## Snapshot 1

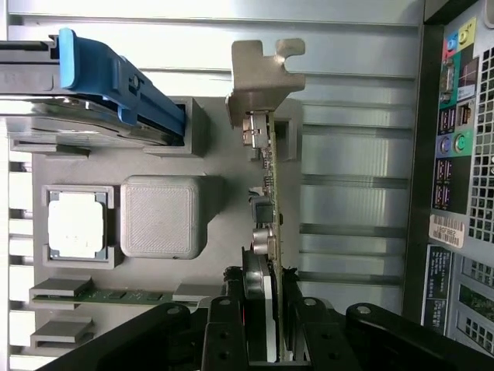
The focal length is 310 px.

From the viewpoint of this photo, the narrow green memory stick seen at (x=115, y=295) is 23 cm away.
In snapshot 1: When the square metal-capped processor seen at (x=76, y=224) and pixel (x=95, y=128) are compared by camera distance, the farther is the square metal-capped processor seen at (x=76, y=224).
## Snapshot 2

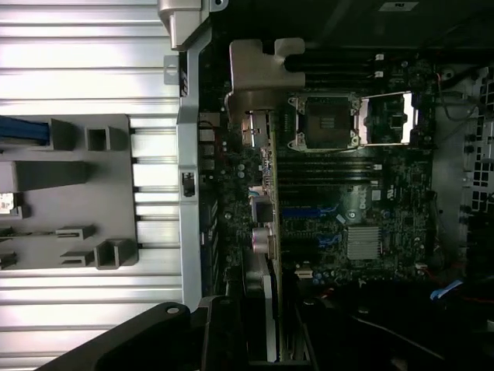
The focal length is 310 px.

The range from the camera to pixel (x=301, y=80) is 11 cm.
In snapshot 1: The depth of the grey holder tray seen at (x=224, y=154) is 24 cm.
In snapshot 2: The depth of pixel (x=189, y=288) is 26 cm.
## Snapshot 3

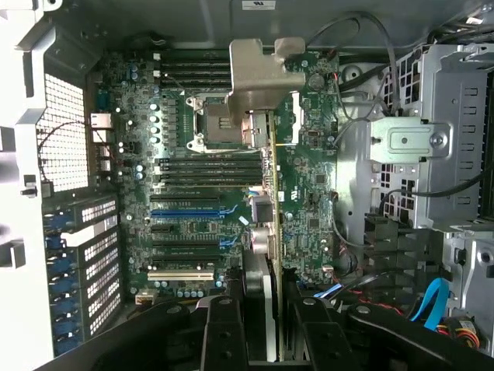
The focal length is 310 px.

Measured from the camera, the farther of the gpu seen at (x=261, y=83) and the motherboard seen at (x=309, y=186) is the motherboard.
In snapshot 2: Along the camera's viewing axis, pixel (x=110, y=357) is 8 cm out.
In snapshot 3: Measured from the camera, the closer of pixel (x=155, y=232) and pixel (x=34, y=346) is pixel (x=34, y=346).
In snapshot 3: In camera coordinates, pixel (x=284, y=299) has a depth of 13 cm.
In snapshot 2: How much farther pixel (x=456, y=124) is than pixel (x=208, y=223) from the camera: 11 cm.
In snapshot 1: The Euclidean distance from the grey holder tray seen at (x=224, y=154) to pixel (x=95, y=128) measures 12 cm.
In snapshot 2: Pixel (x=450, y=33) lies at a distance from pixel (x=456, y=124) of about 12 cm.
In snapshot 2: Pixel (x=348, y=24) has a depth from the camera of 32 cm.
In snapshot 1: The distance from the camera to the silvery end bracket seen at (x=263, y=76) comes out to 11 cm.
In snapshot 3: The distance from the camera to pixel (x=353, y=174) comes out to 41 cm.
